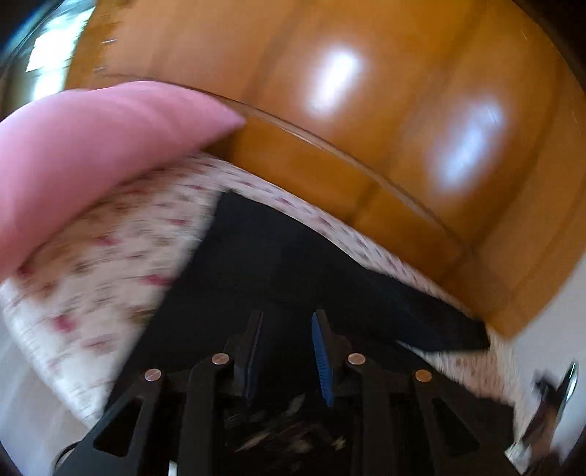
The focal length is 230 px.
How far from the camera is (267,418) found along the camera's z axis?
156mm

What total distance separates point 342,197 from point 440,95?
406 millimetres

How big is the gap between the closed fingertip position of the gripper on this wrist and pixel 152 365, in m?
0.131

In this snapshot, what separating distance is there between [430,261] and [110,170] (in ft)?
2.638

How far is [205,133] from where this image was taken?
0.425 meters

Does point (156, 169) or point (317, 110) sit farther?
point (317, 110)

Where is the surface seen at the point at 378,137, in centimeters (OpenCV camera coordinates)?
(22.4, -28.8, 47.6)

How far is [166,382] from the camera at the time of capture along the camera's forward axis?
6.3 centimetres

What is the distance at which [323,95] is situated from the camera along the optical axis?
453mm

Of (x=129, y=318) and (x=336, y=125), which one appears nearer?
(x=129, y=318)

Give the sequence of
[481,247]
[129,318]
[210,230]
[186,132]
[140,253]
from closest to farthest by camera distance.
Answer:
[129,318]
[140,253]
[210,230]
[186,132]
[481,247]

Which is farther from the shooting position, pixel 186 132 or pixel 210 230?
pixel 186 132

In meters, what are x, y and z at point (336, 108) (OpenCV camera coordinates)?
(0.118, -0.356, 0.464)

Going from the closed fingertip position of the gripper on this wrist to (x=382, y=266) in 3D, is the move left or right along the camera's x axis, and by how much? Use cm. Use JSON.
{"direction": "right", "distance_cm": 21.6}

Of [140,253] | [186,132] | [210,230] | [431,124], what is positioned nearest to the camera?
[140,253]

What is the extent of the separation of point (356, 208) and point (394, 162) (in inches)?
6.51

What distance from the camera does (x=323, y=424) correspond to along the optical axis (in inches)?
6.62

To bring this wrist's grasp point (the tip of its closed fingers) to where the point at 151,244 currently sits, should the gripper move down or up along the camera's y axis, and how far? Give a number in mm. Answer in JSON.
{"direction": "up", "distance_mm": 45}

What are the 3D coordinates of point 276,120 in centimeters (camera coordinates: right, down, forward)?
(-3.1, -34.5, 51.6)

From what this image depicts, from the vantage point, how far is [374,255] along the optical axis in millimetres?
508

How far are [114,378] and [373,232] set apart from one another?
25.24 inches

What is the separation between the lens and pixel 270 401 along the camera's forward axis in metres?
0.170

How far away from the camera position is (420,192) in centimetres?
51.7

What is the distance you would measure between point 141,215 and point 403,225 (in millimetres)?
618

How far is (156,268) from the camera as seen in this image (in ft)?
0.741

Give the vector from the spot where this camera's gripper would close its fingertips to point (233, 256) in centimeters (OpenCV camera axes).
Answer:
(-7.0, -3.0, 15.4)

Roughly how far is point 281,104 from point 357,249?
16.12 inches
